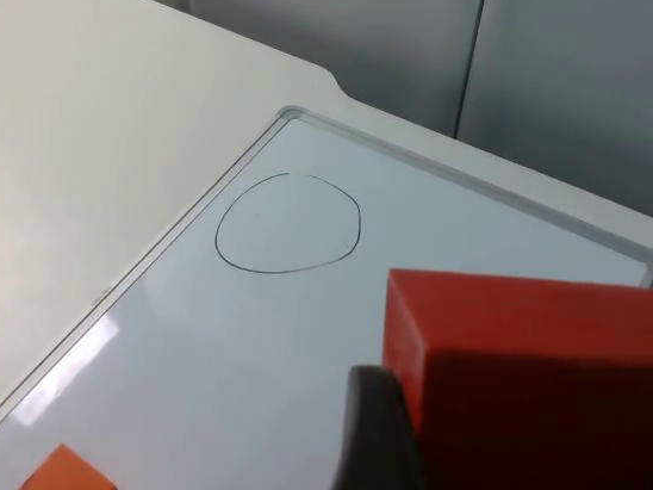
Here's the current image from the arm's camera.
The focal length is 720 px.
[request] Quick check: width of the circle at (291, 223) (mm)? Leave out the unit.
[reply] 130
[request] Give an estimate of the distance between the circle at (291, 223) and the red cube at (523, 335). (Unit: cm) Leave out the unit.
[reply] 57.2
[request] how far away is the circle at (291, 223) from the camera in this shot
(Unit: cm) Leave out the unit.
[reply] 67.1
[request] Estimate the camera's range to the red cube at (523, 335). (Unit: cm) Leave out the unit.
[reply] 9.9
